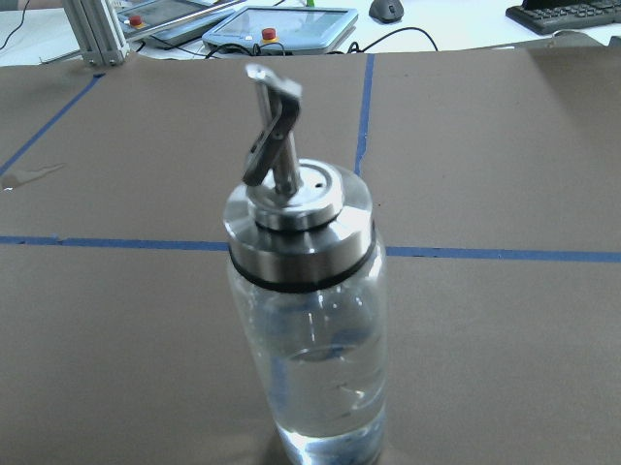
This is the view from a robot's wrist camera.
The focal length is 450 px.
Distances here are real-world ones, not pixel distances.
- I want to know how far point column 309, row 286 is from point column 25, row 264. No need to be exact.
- 34 centimeters
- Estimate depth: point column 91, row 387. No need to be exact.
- 29 centimeters
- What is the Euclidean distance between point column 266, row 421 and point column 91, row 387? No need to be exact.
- 12 centimeters
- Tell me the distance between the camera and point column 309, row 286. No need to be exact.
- 14 centimeters
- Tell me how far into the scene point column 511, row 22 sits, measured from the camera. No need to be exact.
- 97 centimeters
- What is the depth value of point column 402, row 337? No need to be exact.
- 30 centimeters
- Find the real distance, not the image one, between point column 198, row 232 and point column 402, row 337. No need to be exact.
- 20 centimeters
